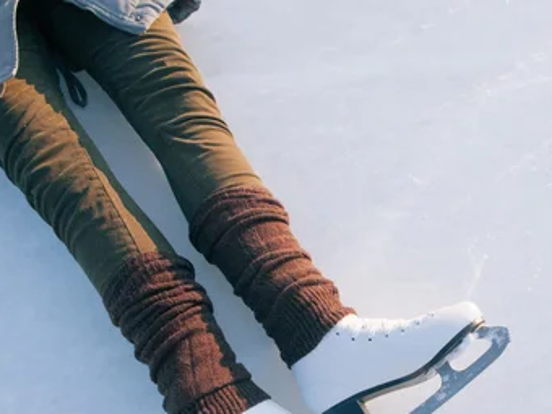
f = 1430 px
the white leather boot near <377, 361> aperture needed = 0.3ft
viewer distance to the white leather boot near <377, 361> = 5.5ft
